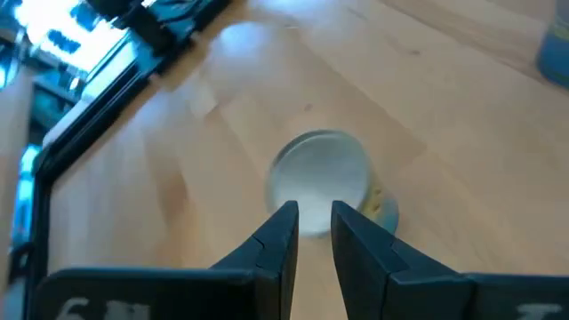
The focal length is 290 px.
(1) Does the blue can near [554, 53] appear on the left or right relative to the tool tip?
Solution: Right
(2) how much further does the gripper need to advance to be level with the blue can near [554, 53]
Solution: 123 millimetres
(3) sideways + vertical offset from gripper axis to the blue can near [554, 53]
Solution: Right: 181 millimetres, then up: 59 millimetres
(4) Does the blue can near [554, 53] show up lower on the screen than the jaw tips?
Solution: No
